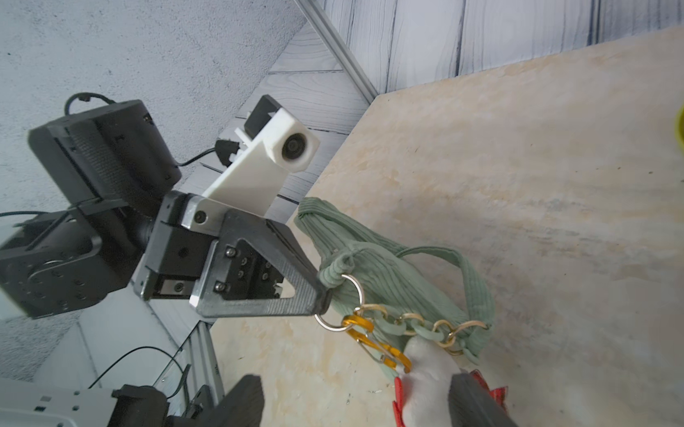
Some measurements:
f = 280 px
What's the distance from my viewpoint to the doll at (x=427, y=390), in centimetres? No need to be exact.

approximately 14 centimetres

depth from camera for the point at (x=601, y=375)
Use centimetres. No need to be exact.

approximately 19 centimetres

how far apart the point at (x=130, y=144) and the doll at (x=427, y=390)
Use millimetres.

approximately 237 millimetres

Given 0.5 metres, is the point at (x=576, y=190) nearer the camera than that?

yes

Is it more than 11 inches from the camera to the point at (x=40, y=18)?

yes

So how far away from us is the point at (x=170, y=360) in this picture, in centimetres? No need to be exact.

approximately 63 centimetres

